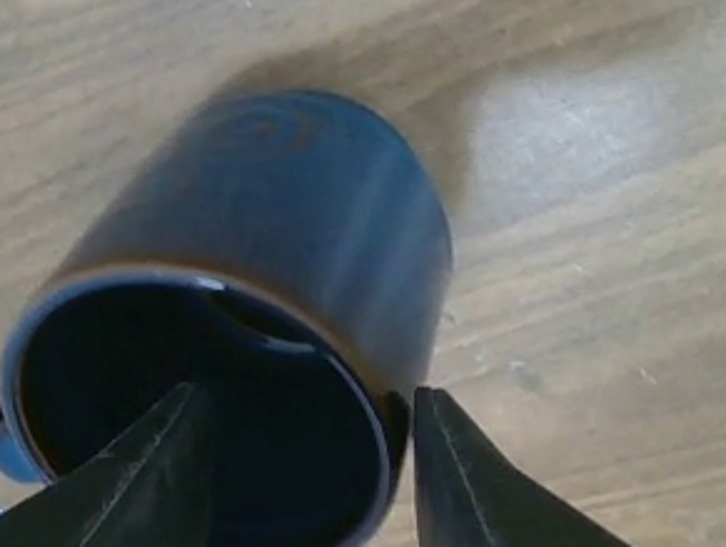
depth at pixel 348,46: 0.196 meters.
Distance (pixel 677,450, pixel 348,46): 0.124 meters.
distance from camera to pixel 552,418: 0.236 meters.
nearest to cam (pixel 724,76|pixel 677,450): Pixel 724,76.
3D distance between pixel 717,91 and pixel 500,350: 0.076 meters.
